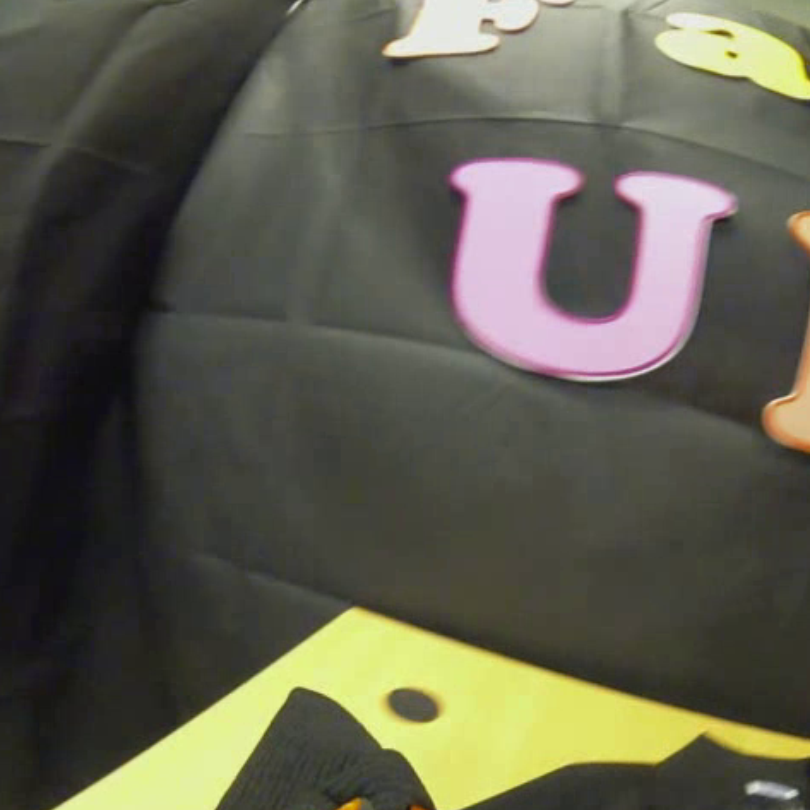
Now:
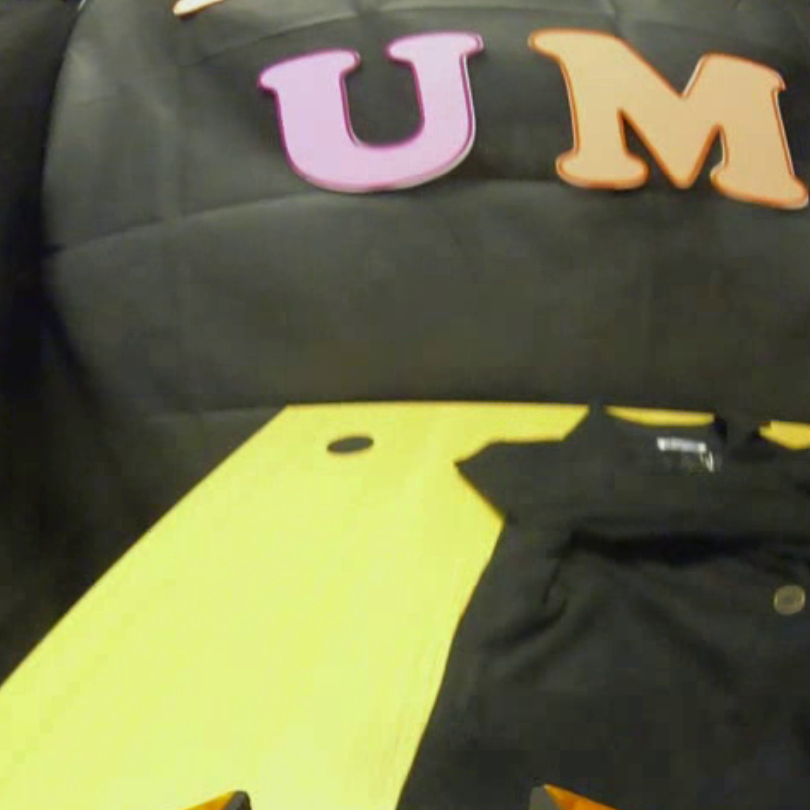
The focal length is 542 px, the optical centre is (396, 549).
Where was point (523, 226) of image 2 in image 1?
[693, 472]
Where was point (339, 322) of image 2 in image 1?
[445, 524]
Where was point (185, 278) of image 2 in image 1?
[289, 406]
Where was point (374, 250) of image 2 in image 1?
[517, 452]
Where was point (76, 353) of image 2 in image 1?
[141, 442]
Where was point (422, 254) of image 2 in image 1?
[570, 474]
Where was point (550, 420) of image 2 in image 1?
[640, 722]
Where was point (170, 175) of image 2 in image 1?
[315, 273]
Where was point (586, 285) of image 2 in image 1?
[737, 560]
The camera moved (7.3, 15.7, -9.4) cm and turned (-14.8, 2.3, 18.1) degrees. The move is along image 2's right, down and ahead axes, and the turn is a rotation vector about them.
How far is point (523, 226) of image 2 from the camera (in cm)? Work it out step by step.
In image 1: (693, 472)
Lens distortion: too large to triangulate
Estimated depth ~ 56.3 cm
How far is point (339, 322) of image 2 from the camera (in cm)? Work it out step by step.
In image 1: (445, 524)
Lens distortion: too large to triangulate
Estimated depth ~ 70.0 cm
